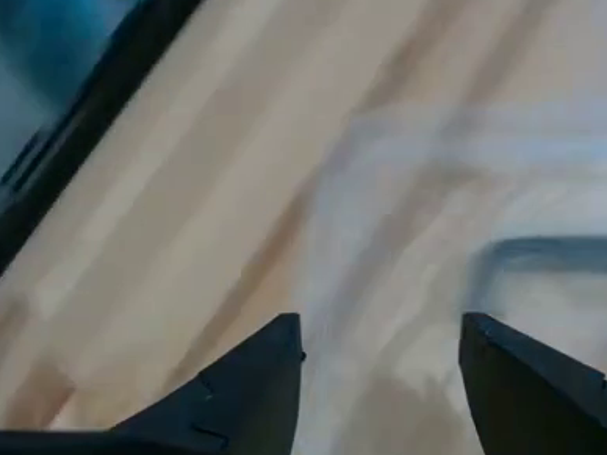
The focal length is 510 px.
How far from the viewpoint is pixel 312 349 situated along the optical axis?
237 mm

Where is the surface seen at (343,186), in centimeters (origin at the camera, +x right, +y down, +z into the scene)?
(2.1, -2.1, 26.1)

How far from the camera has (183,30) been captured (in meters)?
0.34

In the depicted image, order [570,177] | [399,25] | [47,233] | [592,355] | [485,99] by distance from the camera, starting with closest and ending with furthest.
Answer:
[592,355] → [570,177] → [485,99] → [399,25] → [47,233]

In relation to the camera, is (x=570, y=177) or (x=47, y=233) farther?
(x=47, y=233)

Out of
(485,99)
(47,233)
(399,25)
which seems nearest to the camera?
(485,99)

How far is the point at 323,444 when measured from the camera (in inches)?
8.68

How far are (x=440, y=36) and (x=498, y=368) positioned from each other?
0.760 ft

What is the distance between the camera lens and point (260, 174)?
0.28 metres

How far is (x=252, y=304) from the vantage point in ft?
0.84

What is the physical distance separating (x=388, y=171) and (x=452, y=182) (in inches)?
1.27

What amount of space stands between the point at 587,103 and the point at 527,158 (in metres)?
0.04

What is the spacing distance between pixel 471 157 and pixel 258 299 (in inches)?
4.95

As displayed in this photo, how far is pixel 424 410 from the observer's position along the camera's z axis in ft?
0.69

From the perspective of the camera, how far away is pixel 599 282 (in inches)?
8.13

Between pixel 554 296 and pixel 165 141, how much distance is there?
229 mm

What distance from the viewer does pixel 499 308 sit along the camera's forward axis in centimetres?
21.6

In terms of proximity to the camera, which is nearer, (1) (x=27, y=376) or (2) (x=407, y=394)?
(2) (x=407, y=394)

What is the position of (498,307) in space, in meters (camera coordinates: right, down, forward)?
(0.085, 0.035, 0.217)

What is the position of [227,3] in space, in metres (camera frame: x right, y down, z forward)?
(-0.048, -0.143, 0.332)

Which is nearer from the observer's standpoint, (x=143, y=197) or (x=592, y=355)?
(x=592, y=355)

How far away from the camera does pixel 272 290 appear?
254 mm

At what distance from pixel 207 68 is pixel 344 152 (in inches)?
4.43
